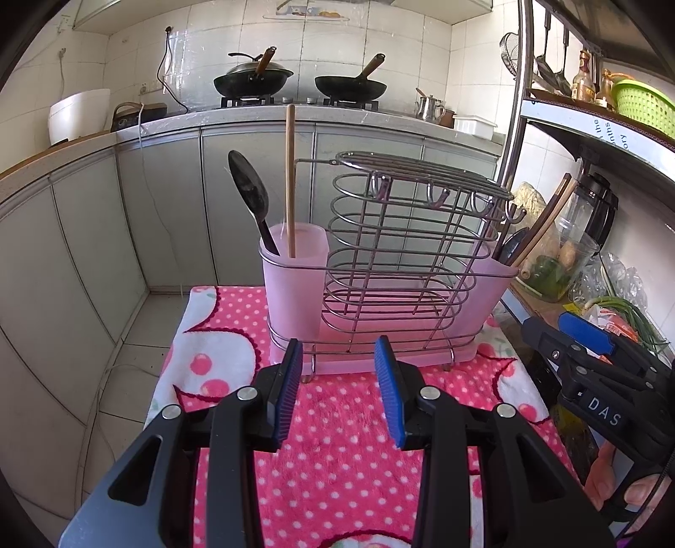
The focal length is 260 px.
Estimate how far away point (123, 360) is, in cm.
70.6
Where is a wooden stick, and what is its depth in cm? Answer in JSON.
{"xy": [291, 107], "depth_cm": 18.8}
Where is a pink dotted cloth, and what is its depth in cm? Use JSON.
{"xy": [338, 484], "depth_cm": 19.1}
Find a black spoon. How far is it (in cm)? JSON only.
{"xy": [249, 185], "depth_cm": 15.5}
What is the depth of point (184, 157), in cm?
70.8
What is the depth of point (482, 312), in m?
0.269
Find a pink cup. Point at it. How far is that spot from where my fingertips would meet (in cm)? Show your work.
Where the fingertips would meet: pixel (337, 345), depth ≈ 13.1 cm
Pink cup: pixel (294, 290), depth ≈ 21.9 cm
Forward = object depth − fingertip depth = 21.9 − 13.1 = 8.8 cm
Right of the fingertips ≈ -3.7 cm
Down from the fingertips ≈ -2.4 cm
Total distance = √(forward² + right² + down²) = √(8.8² + (-3.7)² + (-2.4)²) = 9.8 cm
